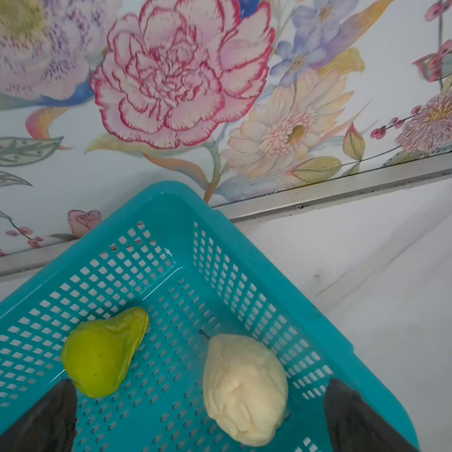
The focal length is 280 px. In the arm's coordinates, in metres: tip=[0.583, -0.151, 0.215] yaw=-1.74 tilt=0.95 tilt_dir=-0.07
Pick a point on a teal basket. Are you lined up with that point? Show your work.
Teal basket: at (280, 294)
Where the gripper would land if lowered straight down: (224, 392)
Error right in the picture ≈ 0.045 m
Error up in the picture ≈ 0.059 m
Picture right, in the arm's axes = (cos(yaw), sin(yaw)) = (cos(-1.74), sin(-1.74)) = (-0.168, -0.986)
Picture up, in the arm's axes = (-sin(yaw), cos(yaw)) = (0.986, -0.168)
Move = error right × picture right + error up × picture up = 0.045 × (-0.168, -0.986) + 0.059 × (0.986, -0.168) = (0.051, -0.054) m
New position = tip + move = (0.583, -0.151) + (0.051, -0.054) = (0.634, -0.205) m
Length of the move = √(0.051² + (-0.054)²) = 0.074 m
Lined up (within 0.02 m)? 0.074 ≥ 0.02, so no
